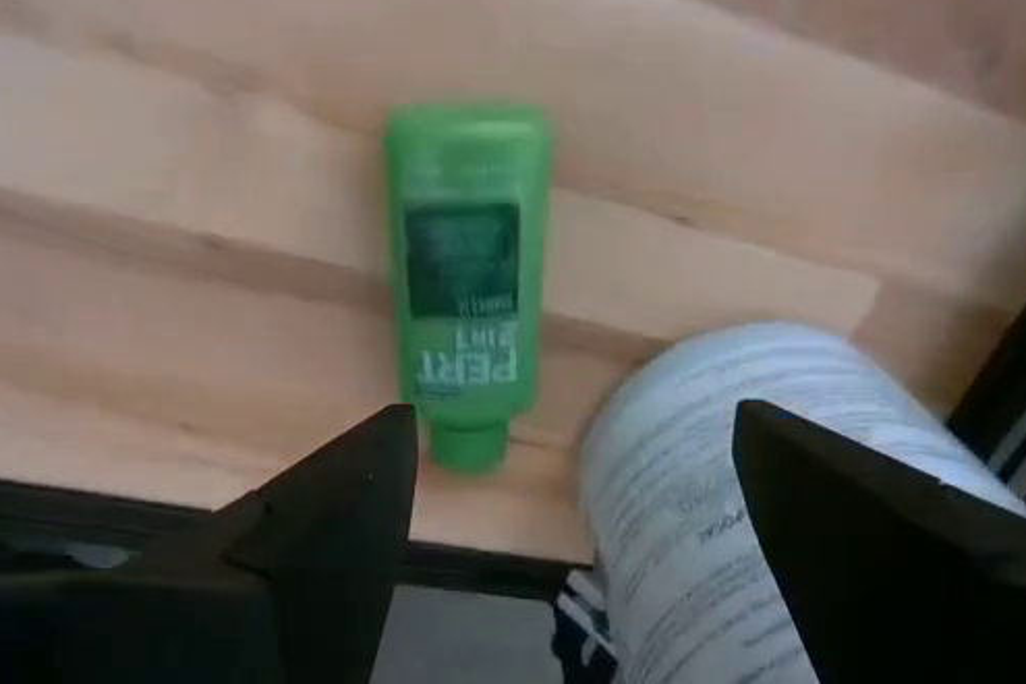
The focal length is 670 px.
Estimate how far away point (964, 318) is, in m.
0.21
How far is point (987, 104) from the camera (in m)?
0.18
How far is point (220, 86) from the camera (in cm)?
15.8
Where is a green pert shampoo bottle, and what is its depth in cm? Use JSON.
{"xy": [471, 152], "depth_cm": 15.2}
